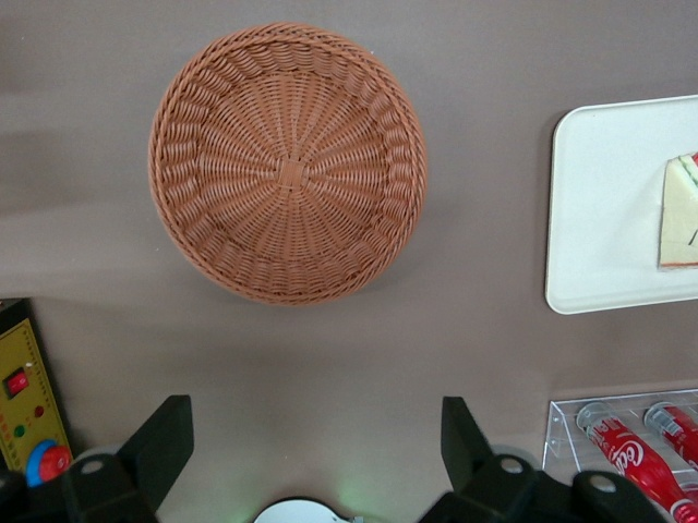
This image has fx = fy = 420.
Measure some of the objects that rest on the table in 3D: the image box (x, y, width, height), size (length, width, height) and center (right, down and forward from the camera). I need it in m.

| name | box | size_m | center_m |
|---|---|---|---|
| brown wicker basket | [149, 23, 277, 282] | [0.281, 0.278, 0.061] | [-0.064, -0.097, 0.471] |

